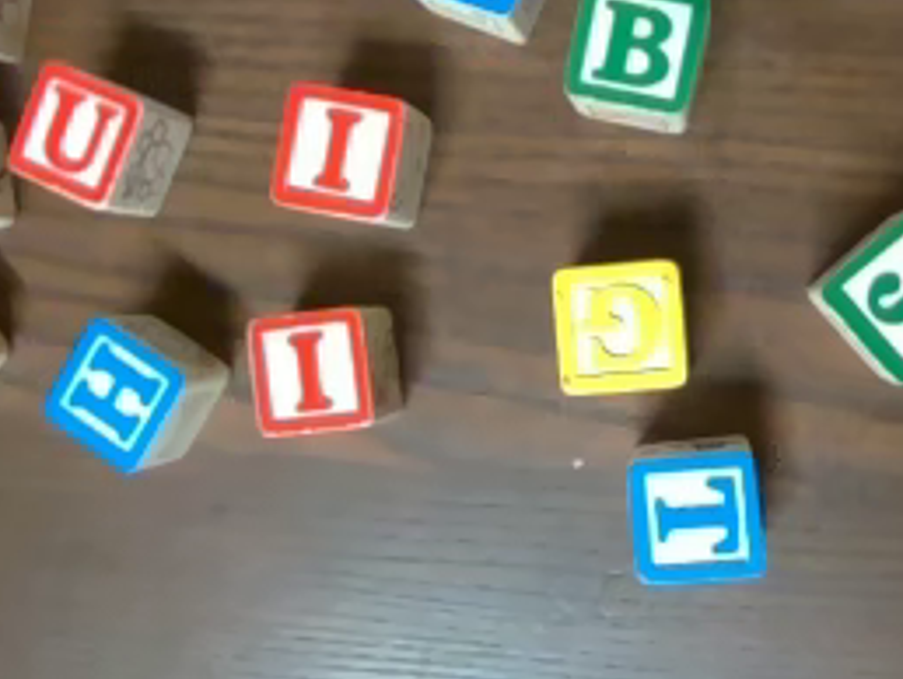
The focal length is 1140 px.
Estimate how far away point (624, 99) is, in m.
0.268
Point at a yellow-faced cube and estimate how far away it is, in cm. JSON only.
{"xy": [617, 302], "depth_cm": 27.0}
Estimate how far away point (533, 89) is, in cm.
30.1
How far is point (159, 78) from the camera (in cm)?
31.7
